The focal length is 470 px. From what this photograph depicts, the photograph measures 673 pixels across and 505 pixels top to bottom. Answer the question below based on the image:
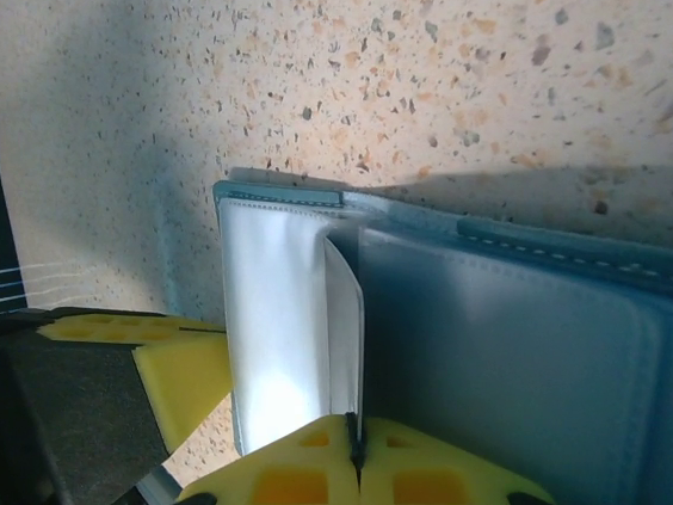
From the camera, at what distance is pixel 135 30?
7.73 inches

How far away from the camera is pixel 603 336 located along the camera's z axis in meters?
0.07

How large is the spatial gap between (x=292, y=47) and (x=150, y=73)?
9.5 centimetres

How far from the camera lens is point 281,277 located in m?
0.14

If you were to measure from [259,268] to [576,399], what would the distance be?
95 millimetres

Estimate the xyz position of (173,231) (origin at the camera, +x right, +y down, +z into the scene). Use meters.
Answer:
(-0.070, -0.009, 0.203)

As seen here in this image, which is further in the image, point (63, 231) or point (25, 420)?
point (63, 231)

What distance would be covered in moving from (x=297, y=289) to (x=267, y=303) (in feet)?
0.05

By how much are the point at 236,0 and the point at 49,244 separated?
1.161 feet

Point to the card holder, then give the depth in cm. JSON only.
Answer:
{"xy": [507, 348], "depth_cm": 8.4}

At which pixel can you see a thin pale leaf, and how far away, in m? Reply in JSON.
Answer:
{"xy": [347, 336], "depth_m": 0.113}

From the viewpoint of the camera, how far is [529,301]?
0.261 ft

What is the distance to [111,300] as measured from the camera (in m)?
0.30

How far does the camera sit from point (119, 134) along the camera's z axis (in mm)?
232

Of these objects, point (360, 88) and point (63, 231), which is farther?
point (63, 231)

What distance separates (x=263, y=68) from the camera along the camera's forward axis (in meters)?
0.14

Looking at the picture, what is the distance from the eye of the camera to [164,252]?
21.6 centimetres

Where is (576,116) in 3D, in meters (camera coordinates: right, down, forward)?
(0.039, -0.022, 0.074)

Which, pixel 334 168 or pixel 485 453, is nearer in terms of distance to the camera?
pixel 485 453
